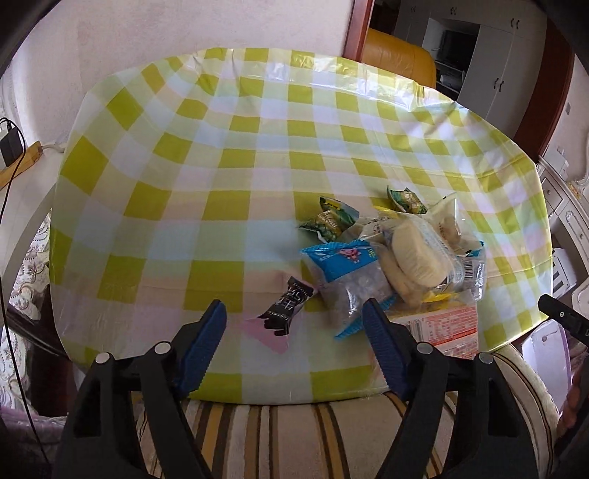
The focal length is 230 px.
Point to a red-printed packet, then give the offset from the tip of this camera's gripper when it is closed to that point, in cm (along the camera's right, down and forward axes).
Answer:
(445, 327), offset (12.3, 3.3, 1.7)

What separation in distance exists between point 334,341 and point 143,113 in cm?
40.6

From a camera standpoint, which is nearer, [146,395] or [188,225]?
[146,395]

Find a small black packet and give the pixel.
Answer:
[287, 306]

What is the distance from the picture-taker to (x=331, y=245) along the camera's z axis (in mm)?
200

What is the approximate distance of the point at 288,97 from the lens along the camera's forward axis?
430mm

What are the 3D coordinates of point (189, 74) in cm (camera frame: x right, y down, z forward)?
(-23.6, -37.8, 35.6)

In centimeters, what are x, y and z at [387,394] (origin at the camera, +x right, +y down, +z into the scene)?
(8.3, 13.5, 16.1)

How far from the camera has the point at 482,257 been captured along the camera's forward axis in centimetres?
19.9

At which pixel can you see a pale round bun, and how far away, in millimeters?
(420,254), 173 millimeters

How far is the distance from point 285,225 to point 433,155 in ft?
1.380

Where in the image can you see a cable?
[23,140]

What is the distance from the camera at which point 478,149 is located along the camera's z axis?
414 mm

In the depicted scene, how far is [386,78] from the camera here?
44.7 centimetres

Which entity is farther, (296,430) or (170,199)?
(170,199)

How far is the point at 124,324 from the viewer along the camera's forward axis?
165 mm

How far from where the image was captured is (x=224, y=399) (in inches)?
5.87

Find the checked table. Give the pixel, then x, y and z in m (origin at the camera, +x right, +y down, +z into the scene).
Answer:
[228,155], at (-0.111, -0.149, 0.344)

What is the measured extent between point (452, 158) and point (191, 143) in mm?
569

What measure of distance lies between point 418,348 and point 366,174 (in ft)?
1.114

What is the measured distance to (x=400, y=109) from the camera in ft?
1.593

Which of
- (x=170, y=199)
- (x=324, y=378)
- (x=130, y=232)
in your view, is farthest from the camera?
(x=170, y=199)
